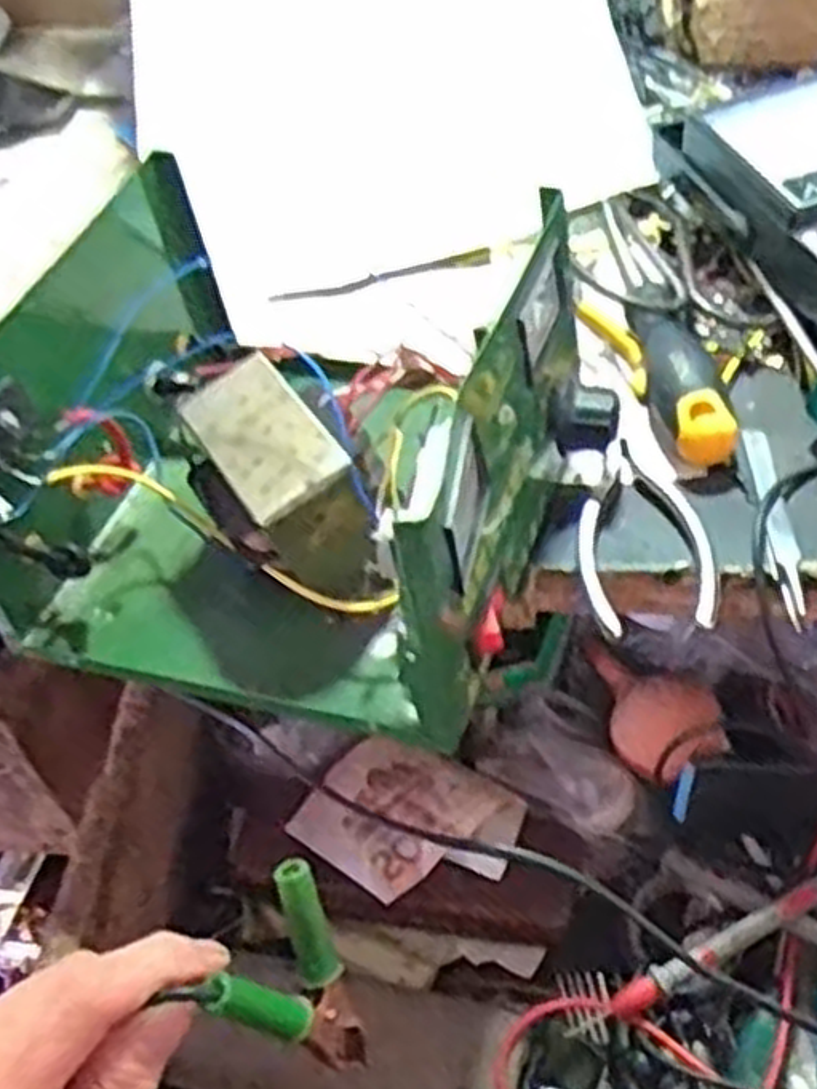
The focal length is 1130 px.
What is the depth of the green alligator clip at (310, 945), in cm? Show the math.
Edges: (224, 971), (363, 1062)
True size ≈ 5.2 cm
Size in pixels = √((363 - 224)² + (1062 - 971)²) = 166 px
Distance from the camera = focal length × true size / size in pixels = 1130 × 5.2 / 166 = 35.4 cm
